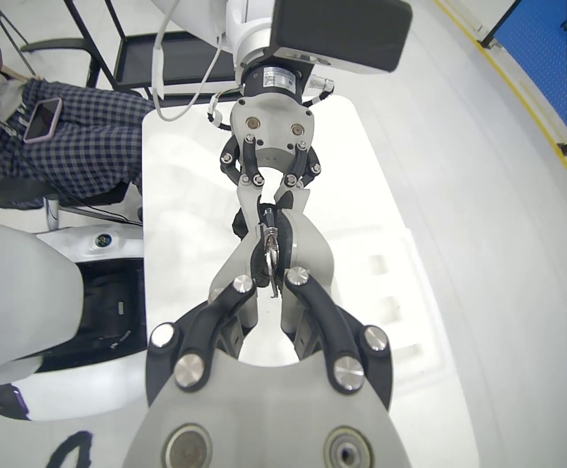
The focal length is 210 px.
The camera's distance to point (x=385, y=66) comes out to 10.4 centimeters.
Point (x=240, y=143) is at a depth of 17.7 centimeters.
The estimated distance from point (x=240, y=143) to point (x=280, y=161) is 4.0 centimeters.
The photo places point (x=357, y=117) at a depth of 60.8 centimeters.
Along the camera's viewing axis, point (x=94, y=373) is 54.8 centimeters out.
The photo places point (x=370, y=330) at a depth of 7.0 centimeters.
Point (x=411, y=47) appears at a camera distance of 181.2 centimeters.
